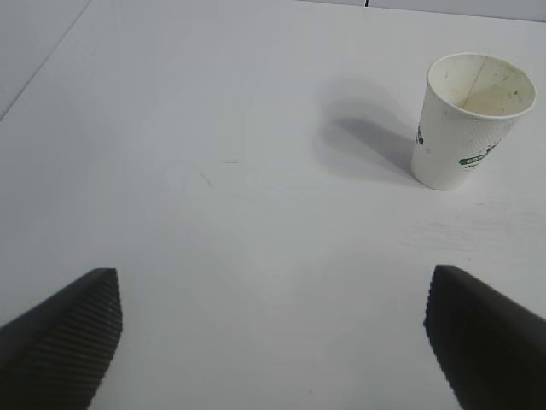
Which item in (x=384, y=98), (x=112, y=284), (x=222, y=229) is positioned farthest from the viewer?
(x=384, y=98)

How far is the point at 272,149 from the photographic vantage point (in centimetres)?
47.9

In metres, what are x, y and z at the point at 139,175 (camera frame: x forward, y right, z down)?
(0.454, -0.143, -0.018)

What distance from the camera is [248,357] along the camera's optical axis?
1.105 ft

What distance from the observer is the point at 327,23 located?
64.4cm

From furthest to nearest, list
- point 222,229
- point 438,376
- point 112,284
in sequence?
point 222,229 > point 438,376 > point 112,284

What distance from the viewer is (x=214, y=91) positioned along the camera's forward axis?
21.39 inches

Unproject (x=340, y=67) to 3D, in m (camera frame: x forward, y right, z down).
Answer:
(0.575, 0.081, -0.163)

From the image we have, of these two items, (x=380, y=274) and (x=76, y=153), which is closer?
(x=380, y=274)

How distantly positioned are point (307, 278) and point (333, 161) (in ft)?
0.468

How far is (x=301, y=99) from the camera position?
1.753ft

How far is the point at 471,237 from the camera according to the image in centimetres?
40.6

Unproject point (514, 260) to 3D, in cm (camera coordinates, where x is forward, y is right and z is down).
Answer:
(38.7, 20.6, 5.9)

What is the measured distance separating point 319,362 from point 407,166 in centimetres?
22.9

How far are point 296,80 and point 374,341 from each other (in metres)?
0.338

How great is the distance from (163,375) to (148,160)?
0.740 feet

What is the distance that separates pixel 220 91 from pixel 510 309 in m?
0.488

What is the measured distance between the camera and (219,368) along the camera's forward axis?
1.089 feet

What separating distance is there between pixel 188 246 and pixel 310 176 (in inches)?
5.62

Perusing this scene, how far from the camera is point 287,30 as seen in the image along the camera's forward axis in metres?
0.632

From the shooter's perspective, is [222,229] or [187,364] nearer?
[187,364]

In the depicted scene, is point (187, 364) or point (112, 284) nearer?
point (112, 284)

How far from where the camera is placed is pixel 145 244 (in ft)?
1.313
